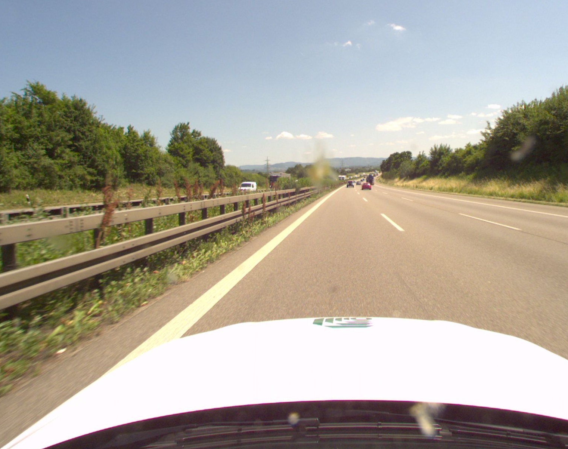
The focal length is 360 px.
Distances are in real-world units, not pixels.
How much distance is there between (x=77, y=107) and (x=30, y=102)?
468 cm

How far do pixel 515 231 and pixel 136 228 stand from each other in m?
10.2

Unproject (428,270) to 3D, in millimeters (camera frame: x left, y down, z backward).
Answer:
(-2509, 778, -6038)

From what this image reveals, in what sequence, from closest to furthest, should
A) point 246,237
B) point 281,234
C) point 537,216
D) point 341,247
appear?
point 341,247 < point 246,237 < point 281,234 < point 537,216

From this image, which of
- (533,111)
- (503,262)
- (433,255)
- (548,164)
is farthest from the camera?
(533,111)

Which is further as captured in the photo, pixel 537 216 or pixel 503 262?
pixel 537 216

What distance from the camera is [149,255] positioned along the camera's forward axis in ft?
20.4

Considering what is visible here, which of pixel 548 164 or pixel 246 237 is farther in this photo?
pixel 548 164

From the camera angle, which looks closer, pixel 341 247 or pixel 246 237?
pixel 341 247

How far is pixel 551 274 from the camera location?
5430mm

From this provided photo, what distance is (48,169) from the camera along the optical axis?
36.6m

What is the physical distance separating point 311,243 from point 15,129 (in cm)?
3534

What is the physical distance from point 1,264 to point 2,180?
103 feet

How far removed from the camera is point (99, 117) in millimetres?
44304

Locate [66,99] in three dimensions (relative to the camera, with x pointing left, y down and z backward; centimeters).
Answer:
(2215, -1298, -4015)

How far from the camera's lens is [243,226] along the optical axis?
11.5 m

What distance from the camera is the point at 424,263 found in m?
6.60

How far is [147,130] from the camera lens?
57371 millimetres

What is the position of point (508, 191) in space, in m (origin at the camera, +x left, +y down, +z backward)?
(-21.42, -3.01, -31.56)

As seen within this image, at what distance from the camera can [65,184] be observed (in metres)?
38.5

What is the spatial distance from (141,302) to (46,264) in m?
1.13

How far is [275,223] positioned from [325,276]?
7.86 m

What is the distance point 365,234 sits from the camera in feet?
34.4
